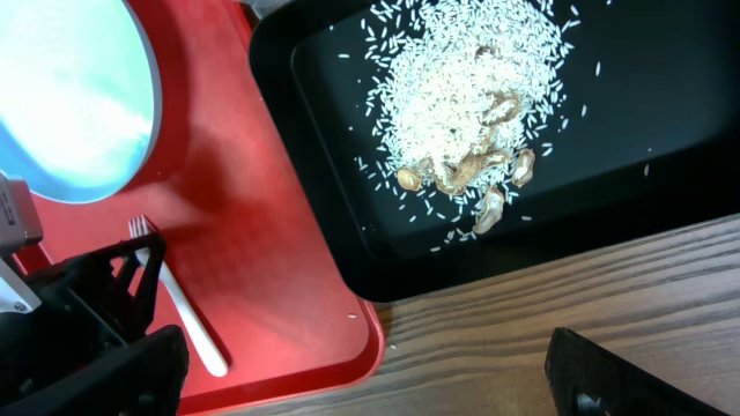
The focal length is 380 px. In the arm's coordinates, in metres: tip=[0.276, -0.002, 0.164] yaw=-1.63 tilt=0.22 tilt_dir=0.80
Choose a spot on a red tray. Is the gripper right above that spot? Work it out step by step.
Red tray: pixel (214, 188)
Going straight down, the gripper lands at: (410, 190)
Offset right in the image ≈ -0.151 m
Offset up in the image ≈ -0.007 m
Image right, in the arm's axes = (cos(yaw), sin(yaw)) = (cos(-1.63), sin(-1.63)) = (-0.059, -0.998)
Image up, in the arm's axes = (-sin(yaw), cos(yaw)) = (0.998, -0.059)
Move = offset right × image right + offset up × image up = -0.151 × (-0.059, -0.998) + (-0.007) × (0.998, -0.059) = (0.002, 0.151) m
New position = tip + move = (0.276, -0.002) + (0.002, 0.151) = (0.278, 0.149) m
Distance to move = √(0.002² + 0.151²) = 0.151 m
Lined up (within 0.02 m)? 0.151 ≥ 0.02, so no
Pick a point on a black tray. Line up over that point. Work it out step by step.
Black tray: pixel (664, 42)
Going straight down, the gripper lands at: (410, 190)
Offset right in the image ≈ 0.136 m
Offset up in the image ≈ 0.090 m
Image right, in the arm's axes = (cos(yaw), sin(yaw)) = (cos(-1.63), sin(-1.63)) = (-0.059, -0.998)
Image up, in the arm's axes = (-sin(yaw), cos(yaw)) = (0.998, -0.059)
Move = offset right × image right + offset up × image up = 0.136 × (-0.059, -0.998) + 0.090 × (0.998, -0.059) = (0.082, -0.141) m
New position = tip + move = (0.276, -0.002) + (0.082, -0.141) = (0.358, -0.143) m
Distance to move = √(0.082² + (-0.141)²) = 0.163 m
Lined up before the move (within 0.02 m)? 0.163 ≥ 0.02, so no
